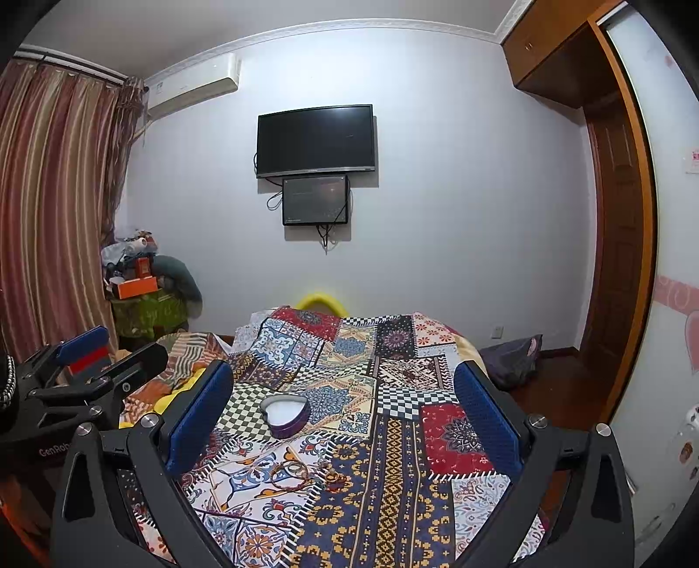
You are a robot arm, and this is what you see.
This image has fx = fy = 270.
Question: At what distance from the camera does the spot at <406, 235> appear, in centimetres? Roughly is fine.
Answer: 157cm from the camera.

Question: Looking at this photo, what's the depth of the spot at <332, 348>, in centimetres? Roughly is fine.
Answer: That's 89cm.

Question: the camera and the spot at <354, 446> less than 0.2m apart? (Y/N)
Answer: N.

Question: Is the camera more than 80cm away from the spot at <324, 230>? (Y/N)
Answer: Y.

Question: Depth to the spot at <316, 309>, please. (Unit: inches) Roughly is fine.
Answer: About 67in.

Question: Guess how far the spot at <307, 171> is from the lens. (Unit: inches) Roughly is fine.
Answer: 58in or so.

